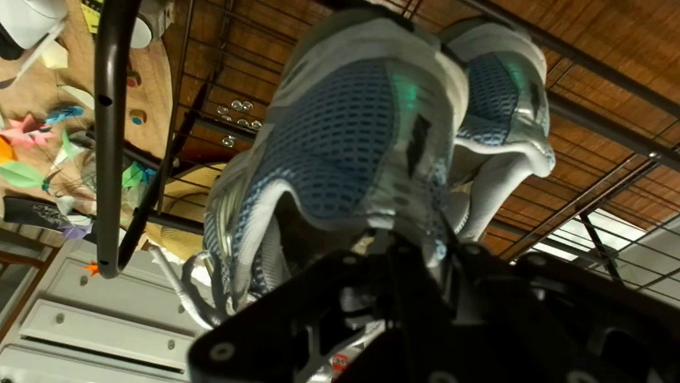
> Quick one: depth of the surface at (76, 350)? Measure in cm.
160.7 cm.
> Distance of the surface at (295, 323) from the lens? Measure in cm.
9.4 cm.
> Is the separation between the rack located at (112, 139) and the camera under 10 cm? Yes or no?
No.
